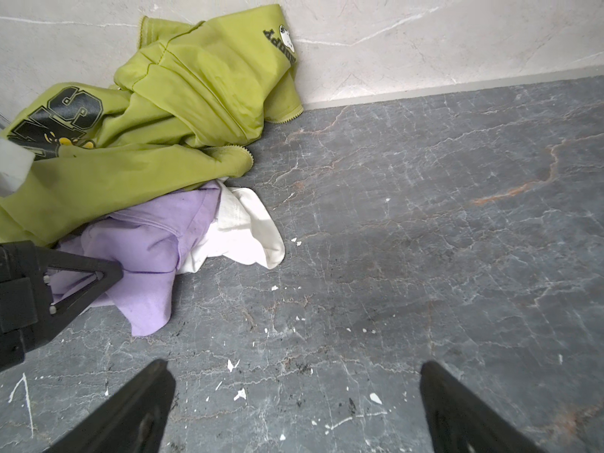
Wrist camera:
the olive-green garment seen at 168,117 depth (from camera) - 10.6 inches
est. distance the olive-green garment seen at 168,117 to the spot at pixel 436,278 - 12.1 inches
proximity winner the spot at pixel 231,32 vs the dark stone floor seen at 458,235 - the dark stone floor seen at 458,235
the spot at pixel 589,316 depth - 7.8 inches
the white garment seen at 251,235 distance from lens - 9.7 inches
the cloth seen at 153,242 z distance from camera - 9.7 inches
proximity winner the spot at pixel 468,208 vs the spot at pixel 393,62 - the spot at pixel 468,208
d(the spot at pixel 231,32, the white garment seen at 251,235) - 9.5 inches
